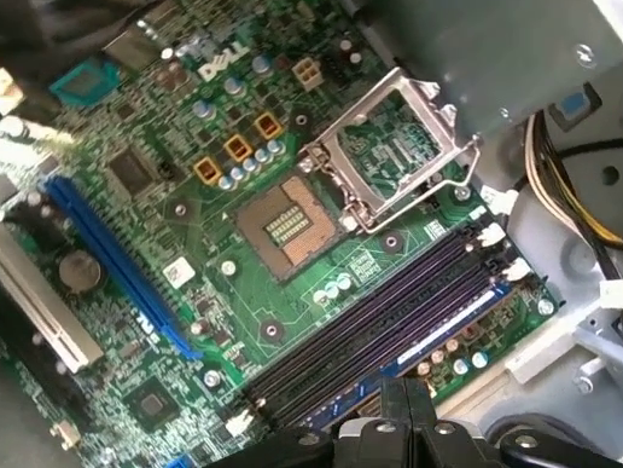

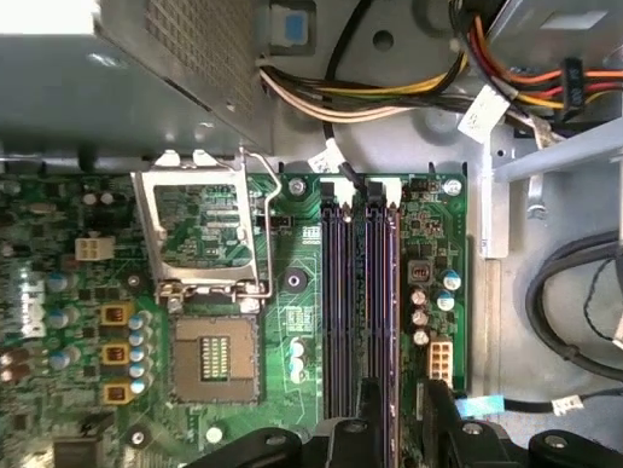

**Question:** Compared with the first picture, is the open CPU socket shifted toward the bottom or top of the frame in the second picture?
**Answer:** bottom

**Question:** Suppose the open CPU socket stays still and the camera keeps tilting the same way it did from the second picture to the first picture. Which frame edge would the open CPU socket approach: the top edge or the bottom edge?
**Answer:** the top edge

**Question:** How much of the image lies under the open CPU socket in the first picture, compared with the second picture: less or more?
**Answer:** more

